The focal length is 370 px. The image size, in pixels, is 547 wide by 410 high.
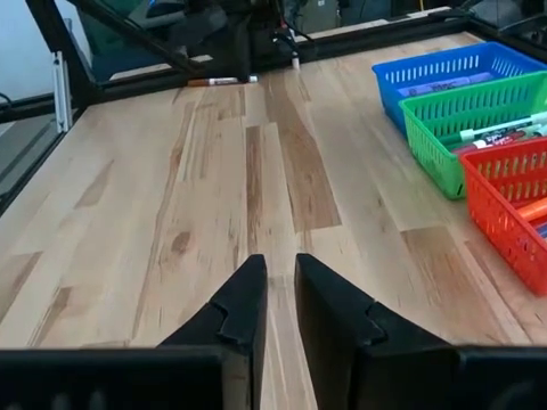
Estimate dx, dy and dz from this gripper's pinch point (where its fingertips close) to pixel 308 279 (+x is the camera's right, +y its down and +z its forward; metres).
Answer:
(0.005, -0.002, -0.022)

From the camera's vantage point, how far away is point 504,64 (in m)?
0.45

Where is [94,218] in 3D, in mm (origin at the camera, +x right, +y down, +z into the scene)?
(-205, 15, 409)

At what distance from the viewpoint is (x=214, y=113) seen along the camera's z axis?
581 mm

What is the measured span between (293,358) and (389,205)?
175 mm

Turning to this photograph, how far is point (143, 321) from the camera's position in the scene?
28.9 cm

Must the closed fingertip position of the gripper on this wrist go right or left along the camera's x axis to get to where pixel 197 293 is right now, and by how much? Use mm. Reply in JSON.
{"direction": "left", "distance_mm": 67}

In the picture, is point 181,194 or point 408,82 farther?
point 408,82

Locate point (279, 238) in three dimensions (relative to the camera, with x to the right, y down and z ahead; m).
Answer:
(0.005, 0.031, 0.342)

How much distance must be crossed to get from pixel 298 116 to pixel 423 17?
39.6 cm

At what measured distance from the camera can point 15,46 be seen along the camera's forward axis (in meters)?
2.59

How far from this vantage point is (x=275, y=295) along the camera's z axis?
0.29 meters

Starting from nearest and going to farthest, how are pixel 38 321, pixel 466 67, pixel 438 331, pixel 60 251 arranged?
1. pixel 438 331
2. pixel 38 321
3. pixel 60 251
4. pixel 466 67

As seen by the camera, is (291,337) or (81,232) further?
(81,232)

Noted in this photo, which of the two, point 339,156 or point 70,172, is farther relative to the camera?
point 70,172

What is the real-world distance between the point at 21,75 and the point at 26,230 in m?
2.93

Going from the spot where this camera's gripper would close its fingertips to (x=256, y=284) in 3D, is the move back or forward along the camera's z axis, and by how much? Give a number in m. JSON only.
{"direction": "back", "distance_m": 0.026}

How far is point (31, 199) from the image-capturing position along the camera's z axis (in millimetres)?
461

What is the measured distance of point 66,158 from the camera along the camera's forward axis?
536 mm

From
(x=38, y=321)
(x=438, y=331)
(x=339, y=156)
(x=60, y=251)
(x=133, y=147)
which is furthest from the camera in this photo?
(x=133, y=147)

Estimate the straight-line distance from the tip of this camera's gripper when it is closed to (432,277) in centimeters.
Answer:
21.3

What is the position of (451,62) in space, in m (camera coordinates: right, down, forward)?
(0.222, -0.179, 0.478)

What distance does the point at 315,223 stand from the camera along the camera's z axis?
1.148 feet

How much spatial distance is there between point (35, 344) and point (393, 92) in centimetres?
43.0

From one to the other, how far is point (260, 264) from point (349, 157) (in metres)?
0.35

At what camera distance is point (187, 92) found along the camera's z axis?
0.67 metres

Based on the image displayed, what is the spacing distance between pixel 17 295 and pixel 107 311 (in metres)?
0.10
